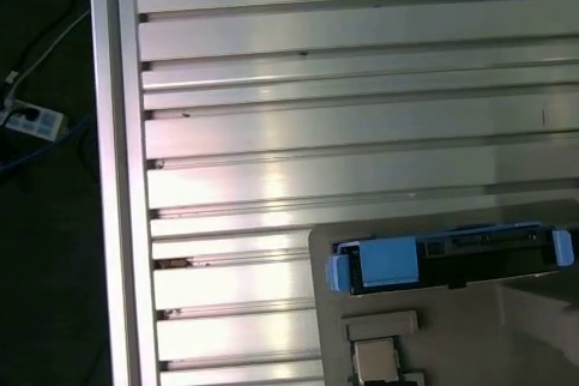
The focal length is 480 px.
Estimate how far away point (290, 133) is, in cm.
38.3
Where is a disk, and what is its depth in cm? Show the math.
Location: (451, 261)
Opposite edges: (329, 271), (572, 245)
Size in the image = √((572 - 329)² + (271 - 245)²) = 244 px
True size ≈ 11.1 cm
Distance from the camera = focal length · true size / size in the image = 480 · 11.1 / 244 = 21.8 cm
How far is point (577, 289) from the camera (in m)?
0.38
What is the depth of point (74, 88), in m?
1.21
